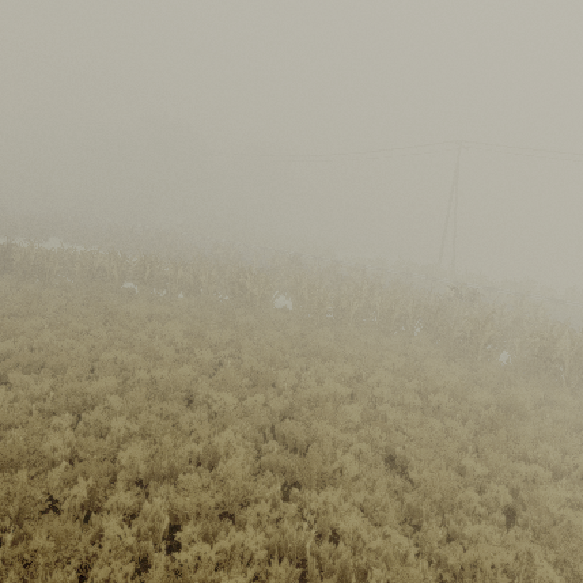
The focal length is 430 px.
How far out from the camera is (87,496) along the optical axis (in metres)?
6.06

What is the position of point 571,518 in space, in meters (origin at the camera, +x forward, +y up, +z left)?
(6.76, -3.30, -4.07)

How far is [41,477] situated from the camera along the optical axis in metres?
5.64

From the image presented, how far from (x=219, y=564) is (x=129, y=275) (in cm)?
1858

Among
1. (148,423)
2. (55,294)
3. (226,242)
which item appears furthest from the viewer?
(226,242)

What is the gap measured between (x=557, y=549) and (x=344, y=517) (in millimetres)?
2904

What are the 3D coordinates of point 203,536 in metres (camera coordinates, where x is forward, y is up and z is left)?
(5.83, -3.19, 1.17)

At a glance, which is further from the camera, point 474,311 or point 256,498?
point 474,311

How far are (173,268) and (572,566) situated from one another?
16355 millimetres

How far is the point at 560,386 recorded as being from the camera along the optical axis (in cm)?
1336

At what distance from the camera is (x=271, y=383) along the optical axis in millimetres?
10692

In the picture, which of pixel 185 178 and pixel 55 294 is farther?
pixel 185 178

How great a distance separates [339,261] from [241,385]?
28379mm

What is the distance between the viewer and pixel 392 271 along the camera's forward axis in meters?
35.0

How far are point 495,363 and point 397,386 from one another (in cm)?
492

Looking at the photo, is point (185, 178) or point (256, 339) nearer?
point (256, 339)

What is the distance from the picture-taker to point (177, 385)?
967cm

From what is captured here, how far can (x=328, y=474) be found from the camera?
7.09 metres

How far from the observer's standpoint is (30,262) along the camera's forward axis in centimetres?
1821

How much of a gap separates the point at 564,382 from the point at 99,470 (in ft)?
43.3

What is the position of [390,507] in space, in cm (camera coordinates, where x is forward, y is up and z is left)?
(665, -316, -144)

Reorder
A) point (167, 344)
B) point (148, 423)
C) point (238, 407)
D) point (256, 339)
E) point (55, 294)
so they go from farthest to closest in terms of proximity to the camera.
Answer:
point (55, 294) → point (256, 339) → point (167, 344) → point (238, 407) → point (148, 423)
